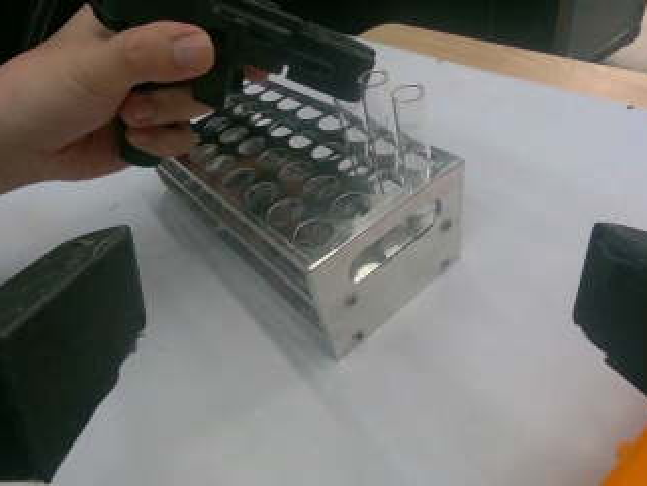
[request] What's the range from the camera to point (577, 335)? Use a full sentence.
[reply] The z-distance from the camera to point (577, 335) is 221 millimeters.
[request] Could you estimate how far point (504, 403) is from the camera? Use a full sentence.
[reply] The photo places point (504, 403) at a depth of 203 millimeters.
[request] Give me the depth of the metal rack at (324, 237). Use a full sentence.
[reply] The metal rack at (324, 237) appears at a camera distance of 200 millimeters.
